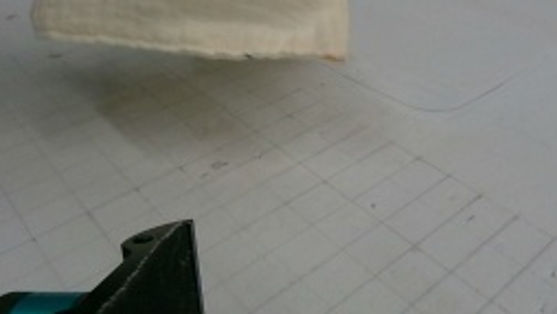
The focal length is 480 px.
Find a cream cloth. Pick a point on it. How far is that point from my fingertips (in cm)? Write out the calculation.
Where the fingertips would meet: at (381, 253), depth ≈ 11.2 cm
Cream cloth: at (209, 9), depth ≈ 21.6 cm
Forward = object depth − fingertip depth = 21.6 − 11.2 = 10.4 cm
Right of the fingertips ≈ -7.0 cm
Down from the fingertips ≈ -10.5 cm
Total distance = √(forward² + right² + down²) = √(10.4² + (-7.0)² + (-10.5)²) = 16.4 cm
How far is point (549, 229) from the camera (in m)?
0.211
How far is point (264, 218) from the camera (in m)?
0.216
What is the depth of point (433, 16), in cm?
37.8
